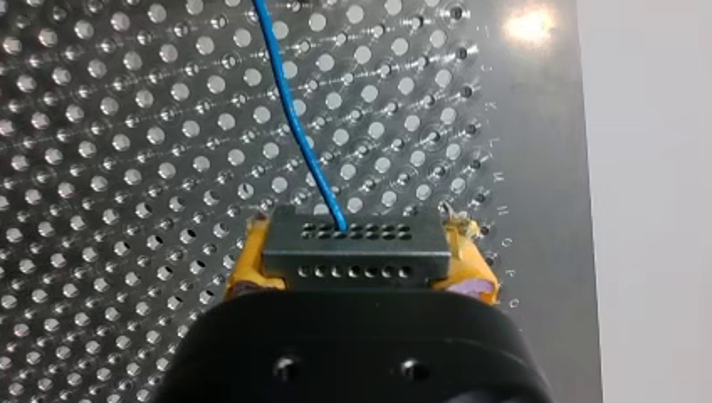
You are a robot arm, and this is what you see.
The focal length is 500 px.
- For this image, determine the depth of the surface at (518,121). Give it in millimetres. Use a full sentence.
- The camera sees the surface at (518,121) at a depth of 302 mm.
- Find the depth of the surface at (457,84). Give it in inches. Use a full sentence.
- The distance from the camera to the surface at (457,84) is 11.7 in.
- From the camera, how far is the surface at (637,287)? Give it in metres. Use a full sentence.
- Along the camera's viewing axis, the surface at (637,287) is 0.349 m out.
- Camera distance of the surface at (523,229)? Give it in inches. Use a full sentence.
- The surface at (523,229) is at a depth of 12.7 in.
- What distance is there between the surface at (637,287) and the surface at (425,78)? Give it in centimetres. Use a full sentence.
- The distance of the surface at (637,287) from the surface at (425,78) is about 20.7 cm.
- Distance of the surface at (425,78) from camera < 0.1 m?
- Nope.
